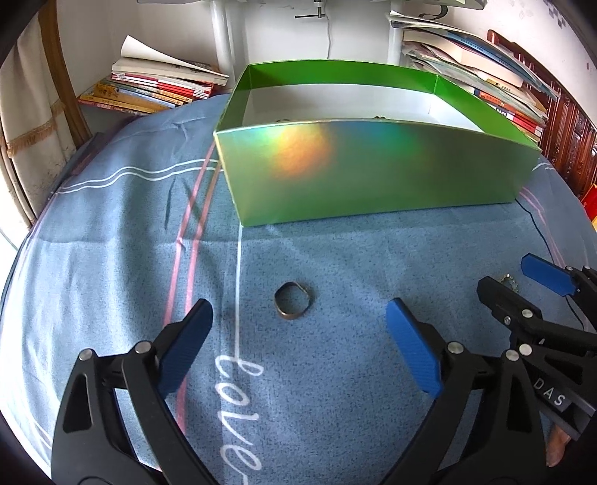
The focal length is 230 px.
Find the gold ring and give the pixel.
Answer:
[509, 281]

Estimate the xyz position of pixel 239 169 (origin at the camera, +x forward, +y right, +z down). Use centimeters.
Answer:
(11.6, -3.1, -3.6)

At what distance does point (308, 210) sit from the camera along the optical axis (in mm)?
147

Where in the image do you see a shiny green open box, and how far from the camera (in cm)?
[372, 175], 12.7 cm

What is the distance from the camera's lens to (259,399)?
0.297 ft

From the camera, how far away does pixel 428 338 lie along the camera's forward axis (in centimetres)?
7.0

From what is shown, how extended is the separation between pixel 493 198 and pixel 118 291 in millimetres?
322

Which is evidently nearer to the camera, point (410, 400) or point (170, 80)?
point (410, 400)

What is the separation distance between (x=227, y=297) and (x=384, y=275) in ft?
0.31

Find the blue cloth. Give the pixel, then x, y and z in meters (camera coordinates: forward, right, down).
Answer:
(335, 261), at (0.137, 0.023, 0.015)

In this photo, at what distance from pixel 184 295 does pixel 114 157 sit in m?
0.29

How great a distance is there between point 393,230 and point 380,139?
6.7 centimetres

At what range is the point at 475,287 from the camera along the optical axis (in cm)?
11.8

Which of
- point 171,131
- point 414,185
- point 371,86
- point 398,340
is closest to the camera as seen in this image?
point 398,340

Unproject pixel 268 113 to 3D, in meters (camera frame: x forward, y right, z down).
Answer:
(0.272, -0.040, -0.164)

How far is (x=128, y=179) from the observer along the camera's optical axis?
0.20 meters

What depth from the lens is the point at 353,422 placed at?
8.1cm

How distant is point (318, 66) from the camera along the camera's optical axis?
0.23 metres

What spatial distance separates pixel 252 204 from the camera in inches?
5.44
